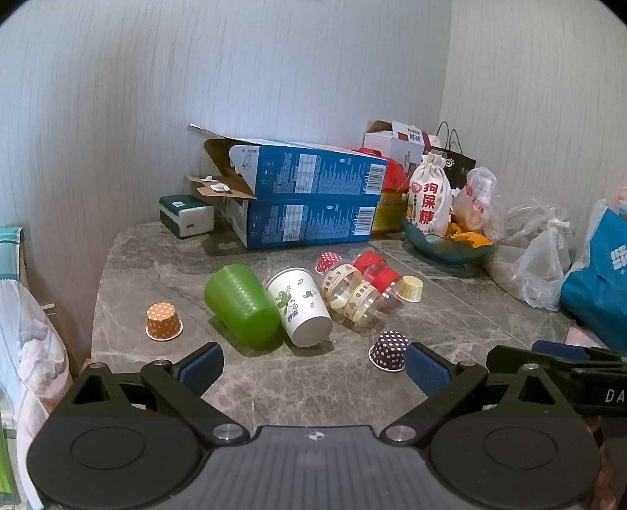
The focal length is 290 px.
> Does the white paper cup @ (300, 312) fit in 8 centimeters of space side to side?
yes
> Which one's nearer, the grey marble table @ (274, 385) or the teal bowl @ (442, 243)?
Between the grey marble table @ (274, 385) and the teal bowl @ (442, 243), the one closer to the camera is the grey marble table.
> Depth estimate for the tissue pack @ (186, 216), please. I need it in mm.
Along the camera's viewing axis, the tissue pack @ (186, 216) is 550 millimeters out.
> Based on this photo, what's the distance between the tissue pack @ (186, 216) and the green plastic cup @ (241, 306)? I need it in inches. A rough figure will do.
The distance separating the tissue pack @ (186, 216) and the green plastic cup @ (241, 306) is roughly 13 inches.
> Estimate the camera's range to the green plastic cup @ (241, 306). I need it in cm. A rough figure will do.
Measured from the camera, the green plastic cup @ (241, 306) is 31 centimeters away.
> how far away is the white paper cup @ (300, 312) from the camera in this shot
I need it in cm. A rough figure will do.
The estimated depth of the white paper cup @ (300, 312) from the camera is 31 centimeters.
